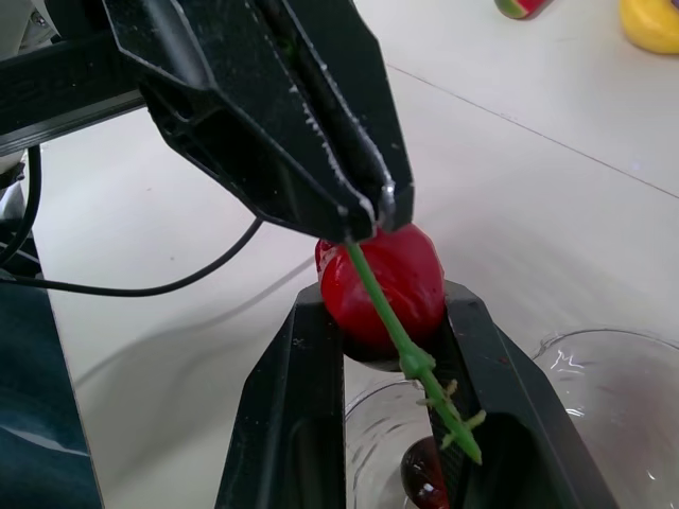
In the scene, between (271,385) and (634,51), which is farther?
(634,51)

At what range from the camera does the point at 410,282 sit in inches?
2.73

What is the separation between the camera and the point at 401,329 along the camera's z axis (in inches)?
2.60

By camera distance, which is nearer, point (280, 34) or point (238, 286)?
point (280, 34)

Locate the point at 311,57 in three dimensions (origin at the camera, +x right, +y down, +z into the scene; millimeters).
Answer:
(-4, -28, 58)

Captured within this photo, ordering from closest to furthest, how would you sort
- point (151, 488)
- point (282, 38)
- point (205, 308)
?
point (282, 38)
point (151, 488)
point (205, 308)

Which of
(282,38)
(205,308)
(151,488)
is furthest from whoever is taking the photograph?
(205,308)

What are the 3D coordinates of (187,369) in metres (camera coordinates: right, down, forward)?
(-0.101, 0.075, 0.279)

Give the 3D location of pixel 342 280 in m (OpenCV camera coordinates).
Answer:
(0.000, 0.004, 0.070)

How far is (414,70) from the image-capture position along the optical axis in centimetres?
41.6

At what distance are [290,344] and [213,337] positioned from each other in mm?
236

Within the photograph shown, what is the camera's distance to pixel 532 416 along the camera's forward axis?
0.058 meters

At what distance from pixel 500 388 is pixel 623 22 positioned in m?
0.438

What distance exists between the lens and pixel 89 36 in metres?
0.078

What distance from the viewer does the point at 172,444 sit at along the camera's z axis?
0.827 feet

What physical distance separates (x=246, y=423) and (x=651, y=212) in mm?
296

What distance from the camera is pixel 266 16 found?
0.061 metres

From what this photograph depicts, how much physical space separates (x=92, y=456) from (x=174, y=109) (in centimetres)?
27.8

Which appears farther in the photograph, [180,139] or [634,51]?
[634,51]

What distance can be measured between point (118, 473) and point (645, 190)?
37.8 cm

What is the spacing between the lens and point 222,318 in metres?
0.294

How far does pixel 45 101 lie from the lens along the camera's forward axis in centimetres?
7.9

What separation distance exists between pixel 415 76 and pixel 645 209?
240 millimetres
